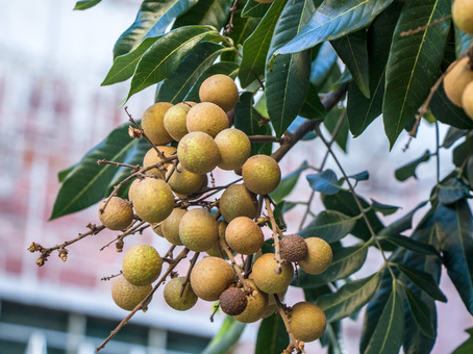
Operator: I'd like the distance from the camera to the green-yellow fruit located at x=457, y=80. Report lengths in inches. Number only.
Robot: 20.7
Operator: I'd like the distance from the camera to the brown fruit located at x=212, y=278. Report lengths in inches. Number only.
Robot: 23.5
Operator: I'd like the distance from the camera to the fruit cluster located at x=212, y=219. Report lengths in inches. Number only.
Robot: 24.1
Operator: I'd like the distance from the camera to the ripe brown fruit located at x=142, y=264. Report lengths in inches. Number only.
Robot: 24.0
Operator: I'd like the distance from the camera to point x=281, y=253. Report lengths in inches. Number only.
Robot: 23.3
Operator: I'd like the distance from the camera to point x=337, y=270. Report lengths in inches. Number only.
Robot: 31.0
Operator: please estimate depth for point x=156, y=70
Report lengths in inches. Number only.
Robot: 27.4
